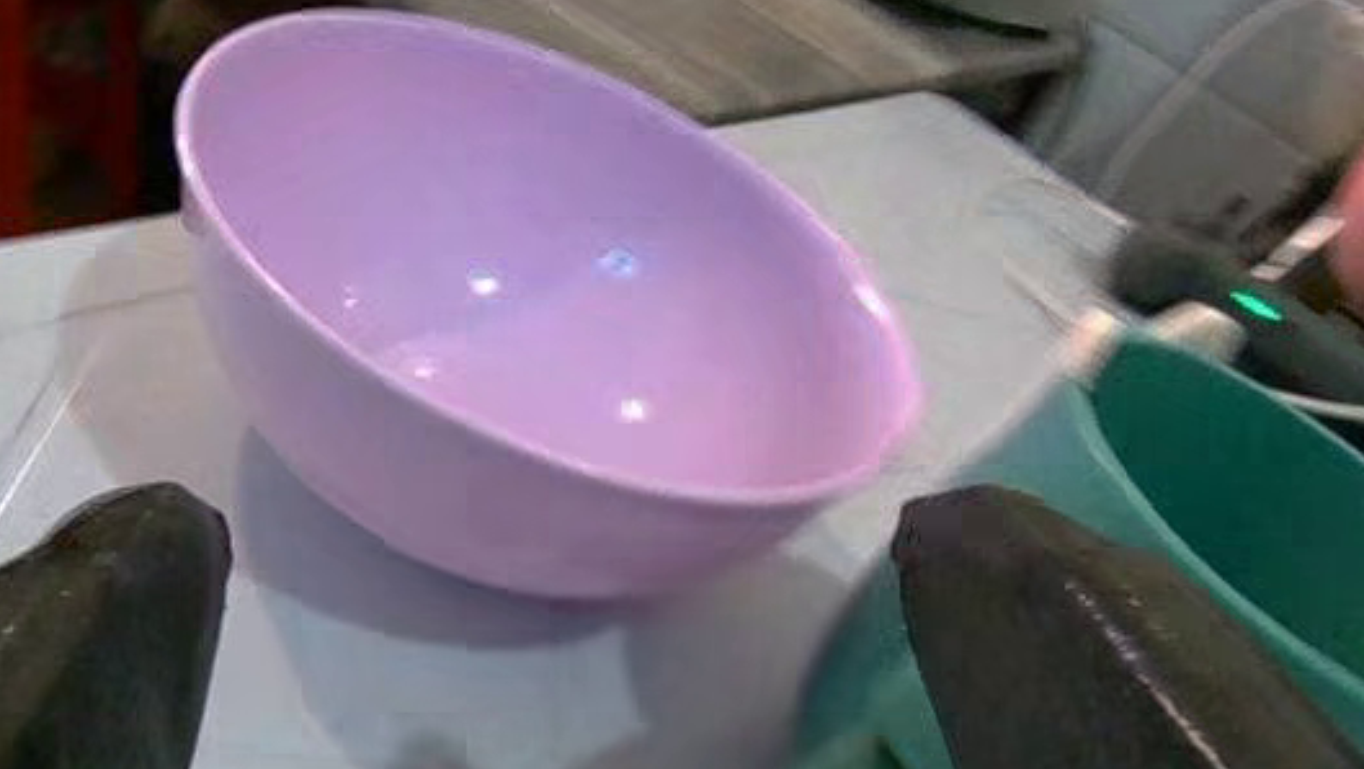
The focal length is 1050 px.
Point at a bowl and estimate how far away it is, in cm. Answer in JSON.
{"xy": [524, 318], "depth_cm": 24.7}
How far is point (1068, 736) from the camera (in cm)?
7.3
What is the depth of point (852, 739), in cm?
15.9
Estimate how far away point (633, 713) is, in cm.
18.6
